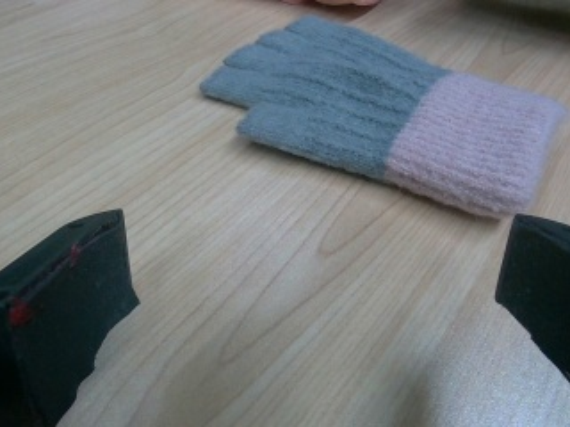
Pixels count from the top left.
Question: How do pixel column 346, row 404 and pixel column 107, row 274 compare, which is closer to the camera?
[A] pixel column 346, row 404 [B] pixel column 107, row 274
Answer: B

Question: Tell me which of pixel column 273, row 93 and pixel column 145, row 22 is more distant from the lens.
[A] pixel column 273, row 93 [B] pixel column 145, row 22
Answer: B

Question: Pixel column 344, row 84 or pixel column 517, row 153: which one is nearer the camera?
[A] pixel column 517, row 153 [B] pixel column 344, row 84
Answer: A

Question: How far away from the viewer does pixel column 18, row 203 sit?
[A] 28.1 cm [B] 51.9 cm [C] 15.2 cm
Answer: C

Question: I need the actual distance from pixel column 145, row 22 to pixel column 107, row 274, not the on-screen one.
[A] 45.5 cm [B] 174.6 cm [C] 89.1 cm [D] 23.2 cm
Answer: D

